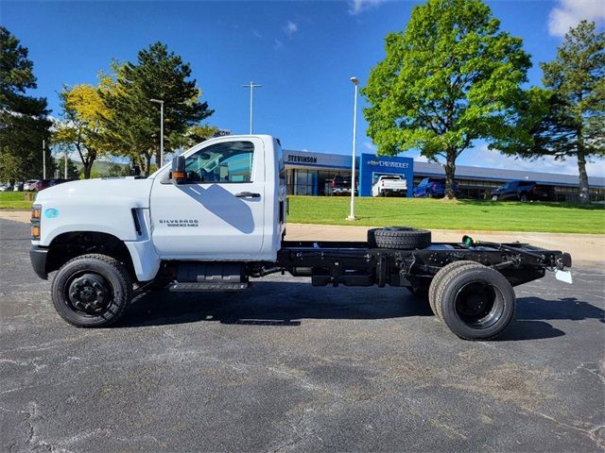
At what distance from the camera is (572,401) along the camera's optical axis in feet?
11.3

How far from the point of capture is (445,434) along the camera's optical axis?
2.93m

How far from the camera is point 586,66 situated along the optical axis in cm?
3356

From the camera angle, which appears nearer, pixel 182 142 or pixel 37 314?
pixel 37 314

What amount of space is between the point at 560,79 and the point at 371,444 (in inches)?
1581

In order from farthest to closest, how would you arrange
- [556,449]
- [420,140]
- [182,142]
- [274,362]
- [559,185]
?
1. [559,185]
2. [182,142]
3. [420,140]
4. [274,362]
5. [556,449]

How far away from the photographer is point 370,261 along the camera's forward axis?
17.1 feet

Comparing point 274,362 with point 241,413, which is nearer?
point 241,413

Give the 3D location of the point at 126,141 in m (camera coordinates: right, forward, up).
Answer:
(-16.88, 40.88, 8.19)

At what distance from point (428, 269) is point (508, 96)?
86.5ft

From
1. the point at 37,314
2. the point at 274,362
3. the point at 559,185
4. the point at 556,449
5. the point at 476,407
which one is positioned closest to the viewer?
the point at 556,449

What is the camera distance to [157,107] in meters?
39.8

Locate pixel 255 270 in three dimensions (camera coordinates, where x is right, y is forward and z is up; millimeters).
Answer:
(-582, 5309, -547)

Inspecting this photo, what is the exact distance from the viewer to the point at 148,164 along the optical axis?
152ft

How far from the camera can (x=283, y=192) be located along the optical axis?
5.66 meters

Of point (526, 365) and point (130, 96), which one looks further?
point (130, 96)

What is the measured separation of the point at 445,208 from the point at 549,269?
70.0ft

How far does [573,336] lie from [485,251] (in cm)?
138

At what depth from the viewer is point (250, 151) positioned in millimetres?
5129

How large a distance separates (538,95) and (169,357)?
3200cm

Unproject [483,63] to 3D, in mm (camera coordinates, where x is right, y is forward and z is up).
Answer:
(11686, 27562, 10527)

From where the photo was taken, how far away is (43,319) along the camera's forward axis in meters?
5.32

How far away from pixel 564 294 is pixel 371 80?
90.7 feet
